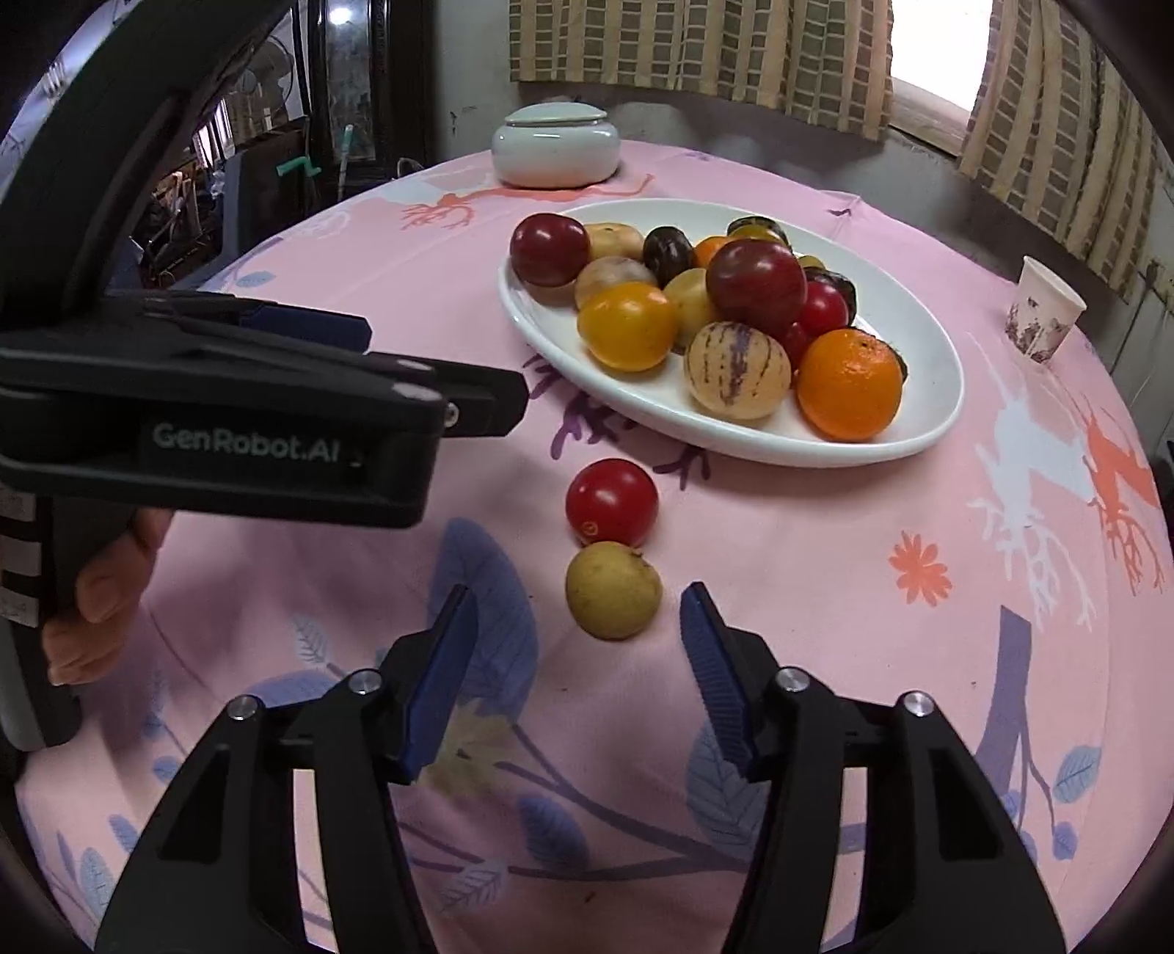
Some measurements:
**I'd like to know the width of the dull yellow-brown round fruit seen at x=613, y=589. A rough figure will do. Tell me briefly.**
About 3 centimeters, judging by the image.

**ok so the pink tablecloth seen at x=844, y=558 and the dull yellow-brown round fruit seen at x=613, y=589, which one is further away from the camera in this shot
Tell me briefly.**
the pink tablecloth

**Which sits closer to the camera, the yellow-orange tomato seen at x=628, y=325 or the glossy red tomato seen at x=611, y=501, in this frame? Answer in a sentence.**
The glossy red tomato is closer to the camera.

**The white plate seen at x=932, y=345 and the pale striped fruit seen at x=738, y=369: which of them is farther from the lens? Answer in a sentence.**
The white plate is more distant.

